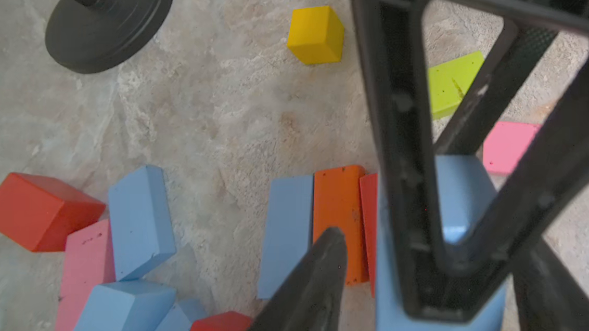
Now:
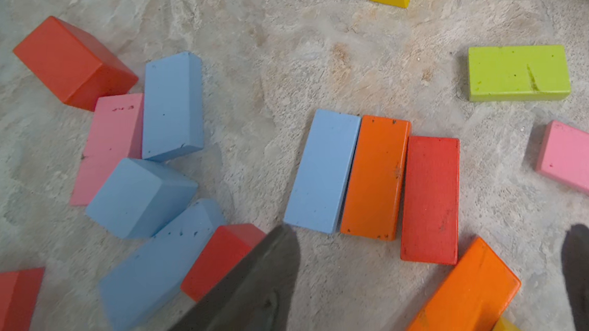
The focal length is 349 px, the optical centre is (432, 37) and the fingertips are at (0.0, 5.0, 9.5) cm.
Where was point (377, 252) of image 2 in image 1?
[355, 299]
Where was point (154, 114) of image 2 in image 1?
[122, 234]
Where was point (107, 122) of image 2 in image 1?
[78, 256]
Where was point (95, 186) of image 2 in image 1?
[72, 323]
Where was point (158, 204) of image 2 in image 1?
[134, 320]
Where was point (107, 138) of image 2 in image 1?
[81, 273]
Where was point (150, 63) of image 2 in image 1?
[112, 186]
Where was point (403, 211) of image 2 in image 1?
[368, 251]
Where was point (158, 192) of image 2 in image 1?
[132, 308]
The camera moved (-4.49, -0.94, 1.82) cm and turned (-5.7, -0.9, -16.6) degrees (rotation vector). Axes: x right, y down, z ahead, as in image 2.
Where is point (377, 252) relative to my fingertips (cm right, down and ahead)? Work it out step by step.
In image 1: (355, 299)
Lens distortion: small
With the camera's turn undone = (355, 299) rotated by (5.7, 0.9, 16.6) degrees = (303, 219)
Disparity in x = 303 - 377 = -74 px
Pixels from centre = 303 - 432 = -129 px
Depth = (focal length × move right - pixels from centre × move ahead) / disparity = (349 × (-4.49) - (-129) × 1.82) / (-74) = (-1567.01 - (-234.78)) / (-74) = -1332.23 / (-74) = 18.0 cm
Right of the camera ≈ -2.8 cm
Down from the camera ≈ 10.3 cm
Offset = (right, down, depth) - fingertips = (-2.8, 10.3, 18.0) - (0.0, 5.0, 9.5) = (-2.8, 5.3, 8.5) cm
Between the fingers? no
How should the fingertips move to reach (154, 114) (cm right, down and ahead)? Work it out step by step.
In image 1: (122, 234)
Lens distortion: small
With the camera's turn undone = (122, 234) rotated by (5.7, 0.9, 16.6) degrees = (106, 100)
Disparity in x = 106 - 154 = -48 px
Pixels from centre = 106 - 432 = -326 px
Depth = (focal length × move right - pixels from centre × move ahead) / disparity = (349 × (-4.49) - (-326) × 1.82) / (-48) = (-1567.01 - (-593.32)) / (-48) = -973.69 / (-48) = 20.3 cm
Right of the camera ≈ -16.1 cm
Down from the camera ≈ 4.1 cm
Offset = (right, down, depth) - fingertips = (-16.1, 4.1, 20.3) - (0.0, 5.0, 9.5) = (-16.1, -0.9, 10.8) cm
Between the fingers? no
